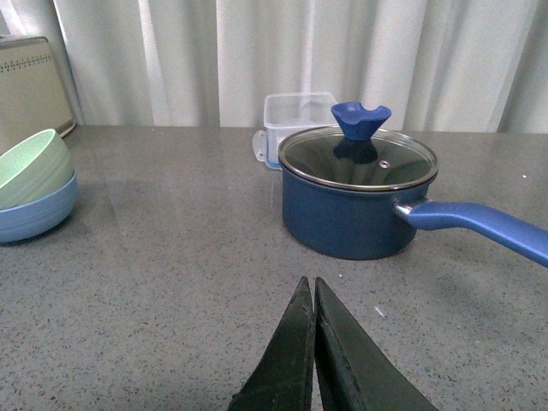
> Tell me which of point [238, 315] and point [29, 205] sits nearer to the lens.
Out of point [238, 315] and point [29, 205], closest to the camera is point [238, 315].
> Compare the depth of point [209, 292] and point [511, 245]; which is closer to the camera?
In the comparison between point [209, 292] and point [511, 245], the closer to the camera is point [511, 245].
> How far do you reckon point [29, 205] is from point [89, 15]?
Point [89, 15] lies at a distance from point [29, 205] of about 474 mm.
> What's the camera depth reading for point [483, 48]?
The depth at point [483, 48] is 638 mm.
> Tell me the distance from the viewpoint to point [476, 102].
The depth of point [476, 102] is 694 mm.
